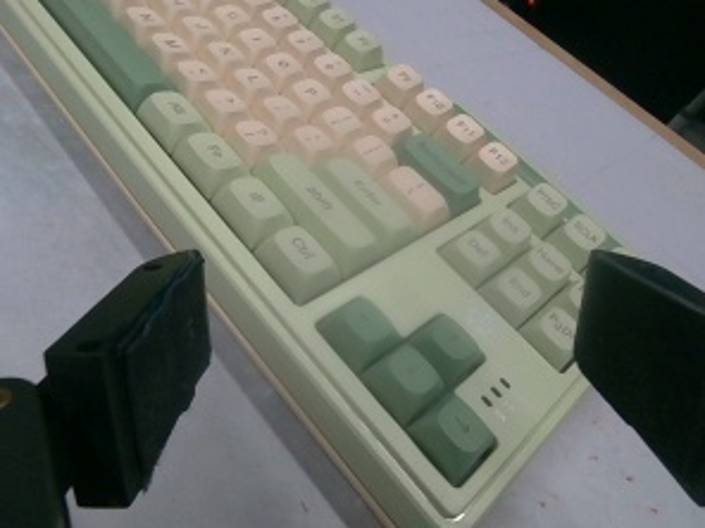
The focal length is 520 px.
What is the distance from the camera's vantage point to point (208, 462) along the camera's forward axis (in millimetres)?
135

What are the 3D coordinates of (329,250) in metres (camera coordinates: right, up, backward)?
(-0.007, 0.004, -0.163)

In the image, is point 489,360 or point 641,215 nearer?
point 489,360

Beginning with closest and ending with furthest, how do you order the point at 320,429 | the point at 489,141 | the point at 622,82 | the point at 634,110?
1. the point at 320,429
2. the point at 489,141
3. the point at 634,110
4. the point at 622,82

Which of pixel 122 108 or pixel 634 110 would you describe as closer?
pixel 122 108

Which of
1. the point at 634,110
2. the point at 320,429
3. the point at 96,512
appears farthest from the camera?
the point at 634,110

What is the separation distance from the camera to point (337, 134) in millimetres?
198

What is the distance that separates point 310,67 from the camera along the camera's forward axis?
0.221 meters

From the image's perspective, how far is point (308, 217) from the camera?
0.167 meters

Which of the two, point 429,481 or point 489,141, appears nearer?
point 429,481

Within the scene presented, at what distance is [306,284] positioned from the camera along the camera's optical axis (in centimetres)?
15.1

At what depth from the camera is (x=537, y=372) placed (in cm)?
16.2

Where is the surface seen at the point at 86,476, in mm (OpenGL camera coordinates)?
(-34, -28, -67)

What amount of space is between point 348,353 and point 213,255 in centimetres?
5.0

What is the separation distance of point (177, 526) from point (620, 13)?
1.870 m

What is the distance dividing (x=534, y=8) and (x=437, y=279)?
1.966m

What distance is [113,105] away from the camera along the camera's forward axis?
0.178 meters

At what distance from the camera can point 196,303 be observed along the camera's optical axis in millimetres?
90

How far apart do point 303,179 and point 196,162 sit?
35 mm

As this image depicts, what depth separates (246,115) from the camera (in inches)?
7.45

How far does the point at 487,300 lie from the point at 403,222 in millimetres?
39

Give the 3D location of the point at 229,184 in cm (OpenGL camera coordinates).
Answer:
(-3.8, 2.5, -16.2)

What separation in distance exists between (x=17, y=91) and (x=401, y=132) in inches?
5.85
